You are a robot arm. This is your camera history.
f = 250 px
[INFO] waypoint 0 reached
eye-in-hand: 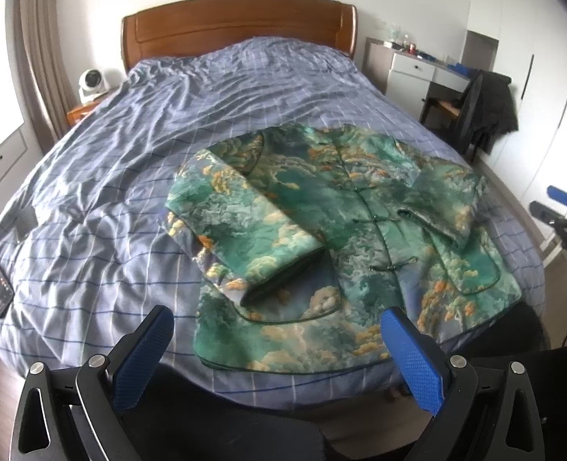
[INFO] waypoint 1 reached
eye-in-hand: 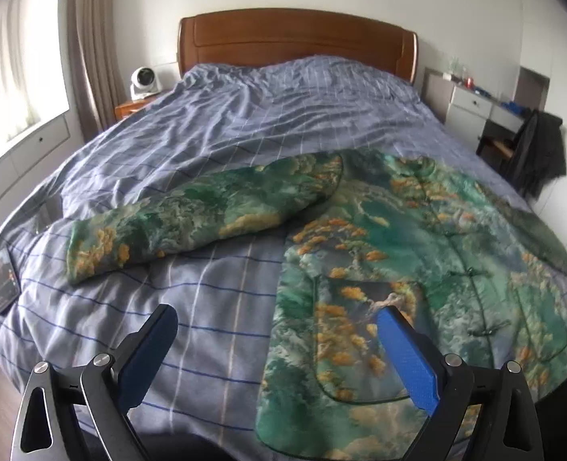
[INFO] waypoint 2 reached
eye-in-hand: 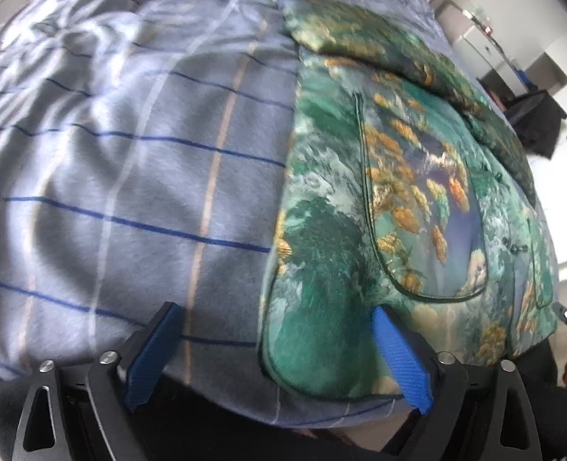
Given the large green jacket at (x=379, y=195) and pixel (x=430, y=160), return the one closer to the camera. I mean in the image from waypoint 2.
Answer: large green jacket at (x=379, y=195)
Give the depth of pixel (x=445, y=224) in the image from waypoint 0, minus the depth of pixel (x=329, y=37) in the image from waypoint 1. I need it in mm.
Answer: -985
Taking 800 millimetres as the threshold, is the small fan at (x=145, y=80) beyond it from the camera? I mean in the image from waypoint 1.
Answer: yep
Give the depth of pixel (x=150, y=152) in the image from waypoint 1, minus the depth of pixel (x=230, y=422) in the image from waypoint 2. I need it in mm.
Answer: 454
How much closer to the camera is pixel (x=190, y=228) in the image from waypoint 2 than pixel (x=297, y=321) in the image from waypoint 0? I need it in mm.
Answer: 170
